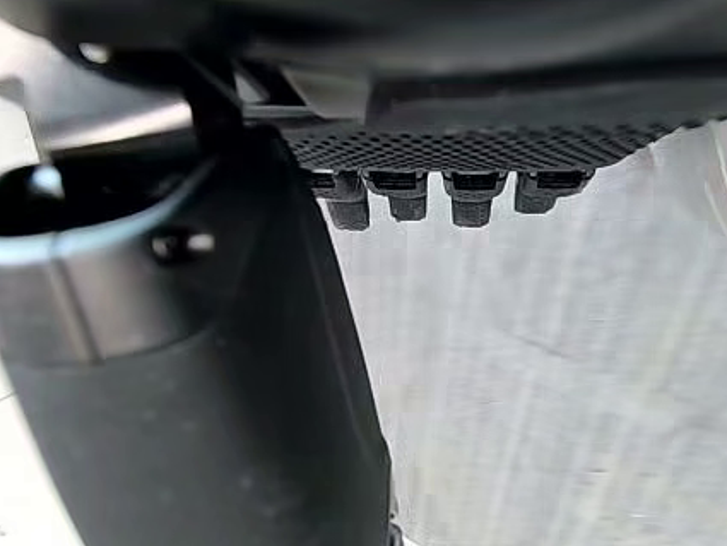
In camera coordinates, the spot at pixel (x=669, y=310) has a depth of 24 in.
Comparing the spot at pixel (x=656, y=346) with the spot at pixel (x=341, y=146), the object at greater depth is the spot at pixel (x=656, y=346).
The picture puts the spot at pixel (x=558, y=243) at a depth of 26 in.
